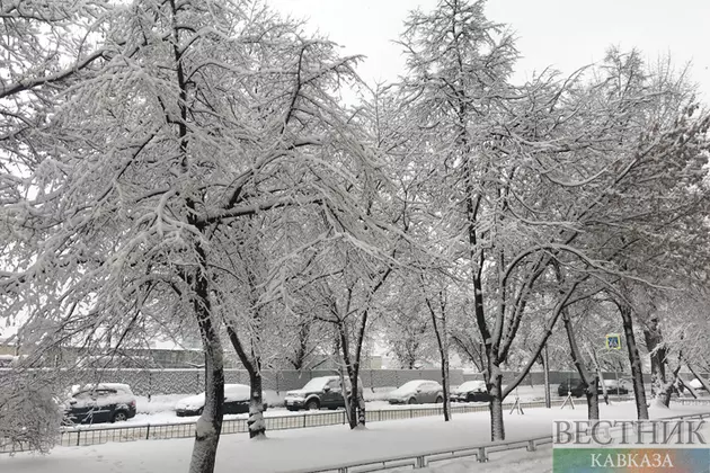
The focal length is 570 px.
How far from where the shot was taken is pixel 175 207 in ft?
24.0

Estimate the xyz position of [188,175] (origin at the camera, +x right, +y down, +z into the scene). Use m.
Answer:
(-2.17, -0.80, 7.48)

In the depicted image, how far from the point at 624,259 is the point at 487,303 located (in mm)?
5824

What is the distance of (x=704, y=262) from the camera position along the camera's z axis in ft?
36.8

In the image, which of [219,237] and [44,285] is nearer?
[44,285]

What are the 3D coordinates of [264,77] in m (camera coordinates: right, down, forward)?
(-1.30, -2.28, 8.21)

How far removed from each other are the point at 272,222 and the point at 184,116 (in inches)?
80.9

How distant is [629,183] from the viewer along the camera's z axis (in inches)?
466

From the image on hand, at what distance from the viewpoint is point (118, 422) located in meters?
20.0

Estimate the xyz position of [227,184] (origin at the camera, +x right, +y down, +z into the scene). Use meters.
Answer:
(-1.78, -0.73, 8.01)

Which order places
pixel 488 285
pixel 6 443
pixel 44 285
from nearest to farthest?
1. pixel 44 285
2. pixel 6 443
3. pixel 488 285

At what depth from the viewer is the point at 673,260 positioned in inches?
451

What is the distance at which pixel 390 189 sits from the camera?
29.4ft

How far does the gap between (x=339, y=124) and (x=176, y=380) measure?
22.8m

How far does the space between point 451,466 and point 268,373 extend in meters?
22.0

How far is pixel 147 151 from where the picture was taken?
7.85m

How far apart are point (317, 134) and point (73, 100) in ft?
11.7

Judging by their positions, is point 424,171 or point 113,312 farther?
point 424,171

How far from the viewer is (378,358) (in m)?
55.6

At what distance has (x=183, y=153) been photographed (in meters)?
7.69

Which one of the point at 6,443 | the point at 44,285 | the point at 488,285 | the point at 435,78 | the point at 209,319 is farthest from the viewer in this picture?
the point at 488,285

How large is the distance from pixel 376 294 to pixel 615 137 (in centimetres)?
718

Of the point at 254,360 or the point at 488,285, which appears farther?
the point at 488,285
